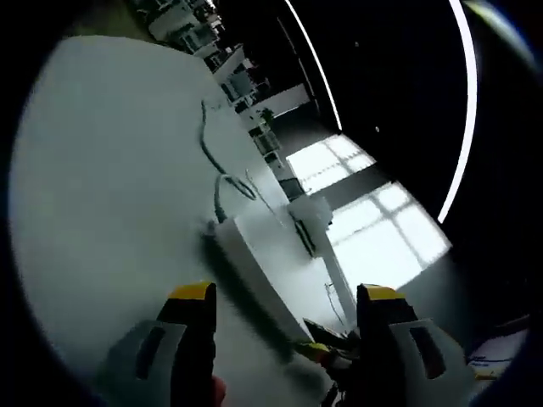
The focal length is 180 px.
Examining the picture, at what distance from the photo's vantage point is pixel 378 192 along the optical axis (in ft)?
9.684

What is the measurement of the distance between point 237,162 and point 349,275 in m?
2.436

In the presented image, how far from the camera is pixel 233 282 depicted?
191mm

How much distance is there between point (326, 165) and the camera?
3.912 metres

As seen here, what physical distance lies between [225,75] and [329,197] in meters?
2.728

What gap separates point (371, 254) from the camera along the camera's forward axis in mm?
2364

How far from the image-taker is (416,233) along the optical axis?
86.59 inches

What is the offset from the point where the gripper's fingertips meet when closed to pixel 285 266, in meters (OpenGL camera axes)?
(0.008, -0.110, -0.313)

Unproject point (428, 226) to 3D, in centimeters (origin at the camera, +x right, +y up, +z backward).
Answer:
(232.7, -37.1, -214.1)

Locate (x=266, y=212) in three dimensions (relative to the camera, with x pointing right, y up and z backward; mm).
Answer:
(-50, -26, -535)

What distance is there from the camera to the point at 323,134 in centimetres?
473.9

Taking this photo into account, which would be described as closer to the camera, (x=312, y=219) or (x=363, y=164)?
(x=312, y=219)

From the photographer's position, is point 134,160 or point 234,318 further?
point 234,318

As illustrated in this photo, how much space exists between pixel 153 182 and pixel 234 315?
0.514ft

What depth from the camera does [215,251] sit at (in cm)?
19.2

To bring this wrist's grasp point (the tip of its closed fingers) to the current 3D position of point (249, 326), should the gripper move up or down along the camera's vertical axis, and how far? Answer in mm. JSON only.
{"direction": "down", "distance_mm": 91}

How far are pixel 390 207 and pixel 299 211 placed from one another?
2.322m

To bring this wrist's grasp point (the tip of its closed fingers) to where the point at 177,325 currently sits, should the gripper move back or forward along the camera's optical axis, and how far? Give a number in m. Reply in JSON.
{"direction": "back", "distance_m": 0.068}

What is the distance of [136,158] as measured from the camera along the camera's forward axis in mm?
118

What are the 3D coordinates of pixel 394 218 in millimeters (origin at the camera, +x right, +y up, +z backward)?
(1817, -241, -2529)

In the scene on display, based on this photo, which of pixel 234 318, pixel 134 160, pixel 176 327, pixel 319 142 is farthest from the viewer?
pixel 319 142

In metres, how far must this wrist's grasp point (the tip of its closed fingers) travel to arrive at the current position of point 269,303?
0.084

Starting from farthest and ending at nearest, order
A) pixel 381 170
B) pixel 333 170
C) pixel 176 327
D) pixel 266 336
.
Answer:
pixel 333 170 > pixel 381 170 > pixel 266 336 > pixel 176 327

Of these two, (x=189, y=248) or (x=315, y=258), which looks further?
(x=315, y=258)

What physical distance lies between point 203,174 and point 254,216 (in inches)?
7.10

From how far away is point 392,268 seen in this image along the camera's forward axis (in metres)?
2.095
